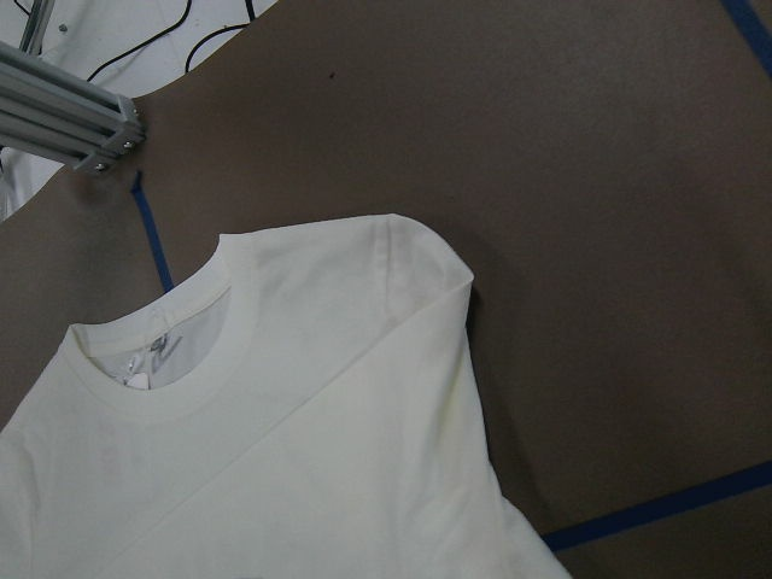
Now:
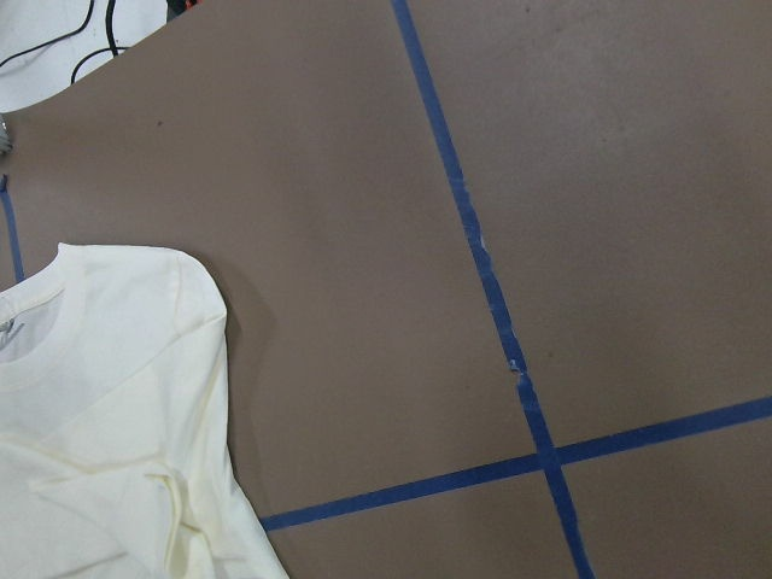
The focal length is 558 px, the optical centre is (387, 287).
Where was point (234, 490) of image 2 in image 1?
[505, 503]
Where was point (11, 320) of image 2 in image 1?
[164, 335]
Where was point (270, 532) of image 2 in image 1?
[560, 552]
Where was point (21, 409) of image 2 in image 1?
[188, 438]
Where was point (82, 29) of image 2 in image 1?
[182, 22]
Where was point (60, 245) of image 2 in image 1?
[222, 237]
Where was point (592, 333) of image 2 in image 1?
out of view
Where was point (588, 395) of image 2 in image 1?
out of view
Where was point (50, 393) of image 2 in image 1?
[225, 414]
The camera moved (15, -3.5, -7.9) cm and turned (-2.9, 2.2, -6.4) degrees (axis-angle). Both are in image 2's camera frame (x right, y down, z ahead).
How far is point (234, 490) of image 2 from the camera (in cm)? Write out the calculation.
Match in image 1: (505, 503)
Lens distortion: small
Without the rotation = (505, 503) rotated by (2.9, -2.2, 6.4) degrees = (458, 480)
Shift in x = 458 - 234 = 224 px
Pixels from centre = 458 - 387 = 71 px
Depth = (focal length * move right - pixels from centre * move ahead) / shift = (558 * 15 - 71 * (-7.9)) / 224 = (8370 - (-560.9)) / 224 = 8930.9 / 224 = 39.9 cm
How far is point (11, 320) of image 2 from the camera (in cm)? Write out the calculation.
Match in image 1: (164, 335)
Lens distortion: small
Without the rotation = (164, 335) rotated by (2.9, -2.2, 6.4) degrees = (137, 281)
Shift in x = 137 - 11 = 126 px
Pixels from centre = 137 - 387 = -250 px
Depth = (focal length * move right - pixels from centre * move ahead) / shift = (558 * 15 - (-250) * (-7.9)) / 126 = (8370 - 1975) / 126 = 6395 / 126 = 50.8 cm
